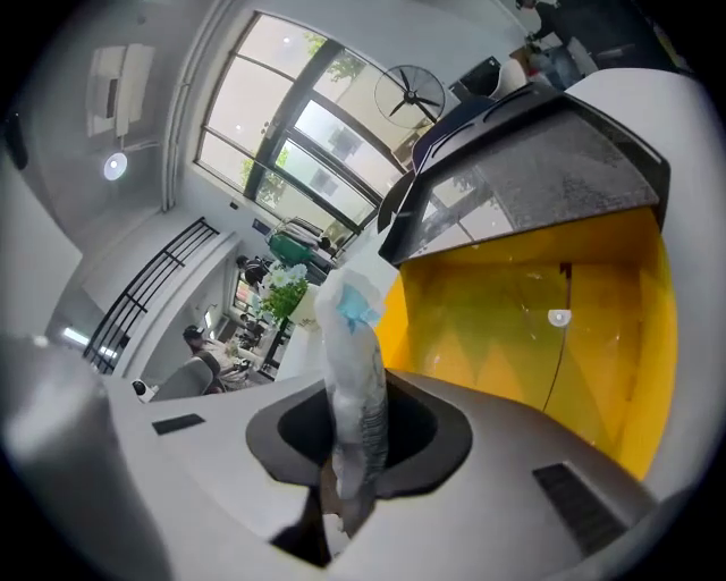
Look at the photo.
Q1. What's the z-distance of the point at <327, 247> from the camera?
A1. It's about 3724 millimetres away.

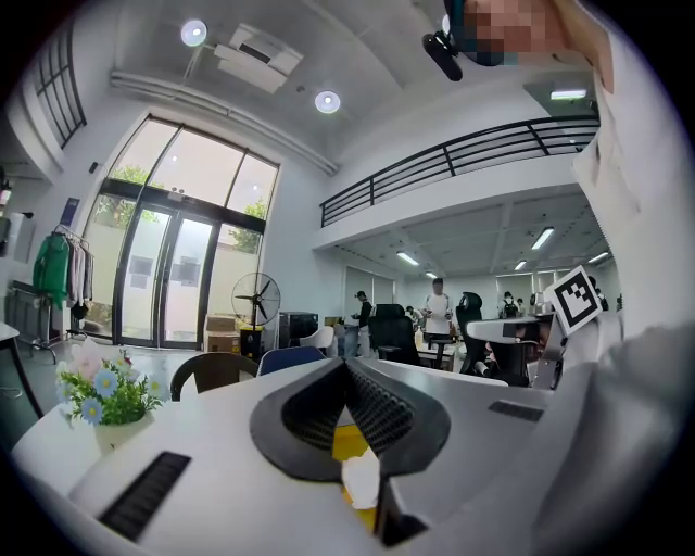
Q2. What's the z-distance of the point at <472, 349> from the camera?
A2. It's about 1036 millimetres away.

